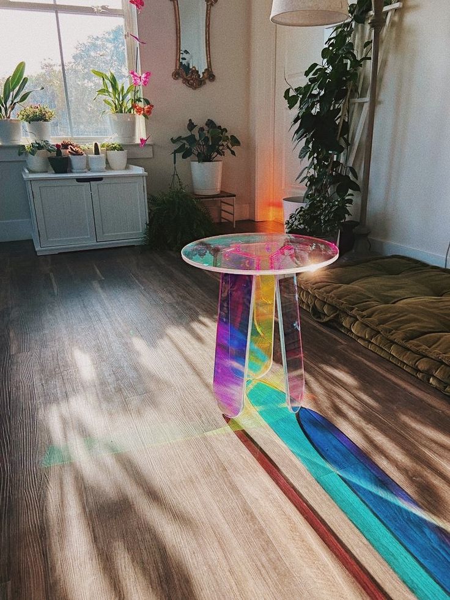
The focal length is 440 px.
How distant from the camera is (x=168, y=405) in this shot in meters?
1.56

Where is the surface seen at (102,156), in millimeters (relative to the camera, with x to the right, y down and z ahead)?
(-999, -1166, 3576)

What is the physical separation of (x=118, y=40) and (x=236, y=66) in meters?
1.11

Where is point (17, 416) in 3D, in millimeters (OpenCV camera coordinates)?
(-716, 403, 1515)

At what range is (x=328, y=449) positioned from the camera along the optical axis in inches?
52.3

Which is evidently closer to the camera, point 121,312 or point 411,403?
point 411,403

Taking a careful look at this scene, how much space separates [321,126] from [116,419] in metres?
2.52

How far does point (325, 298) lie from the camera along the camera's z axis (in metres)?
2.18

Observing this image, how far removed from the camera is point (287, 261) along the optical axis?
4.50 feet

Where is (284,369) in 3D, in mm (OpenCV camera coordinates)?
(201, 235, 1481)

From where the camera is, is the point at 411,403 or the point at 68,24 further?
the point at 68,24

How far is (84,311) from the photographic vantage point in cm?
240

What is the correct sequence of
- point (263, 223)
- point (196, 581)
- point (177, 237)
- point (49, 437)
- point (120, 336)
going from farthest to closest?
1. point (263, 223)
2. point (177, 237)
3. point (120, 336)
4. point (49, 437)
5. point (196, 581)

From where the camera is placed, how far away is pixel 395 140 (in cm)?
298

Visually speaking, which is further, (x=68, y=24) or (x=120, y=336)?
(x=68, y=24)

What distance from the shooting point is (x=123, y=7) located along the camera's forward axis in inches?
151

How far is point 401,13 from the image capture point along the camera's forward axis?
2789mm

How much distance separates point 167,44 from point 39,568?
4.13 meters

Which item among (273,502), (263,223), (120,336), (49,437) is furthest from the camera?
(263,223)

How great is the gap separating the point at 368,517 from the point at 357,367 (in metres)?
0.77

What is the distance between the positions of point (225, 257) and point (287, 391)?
496 millimetres

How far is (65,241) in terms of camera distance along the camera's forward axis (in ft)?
11.3

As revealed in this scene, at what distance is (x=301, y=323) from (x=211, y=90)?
9.75 ft
